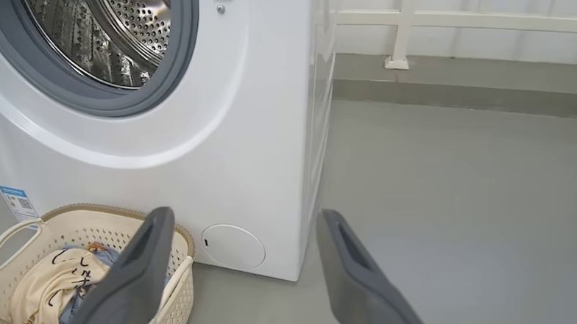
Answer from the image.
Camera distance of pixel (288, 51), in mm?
365

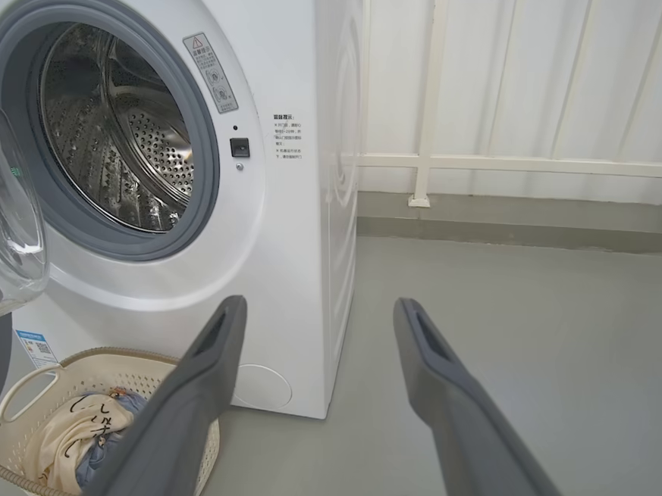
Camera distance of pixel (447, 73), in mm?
1100

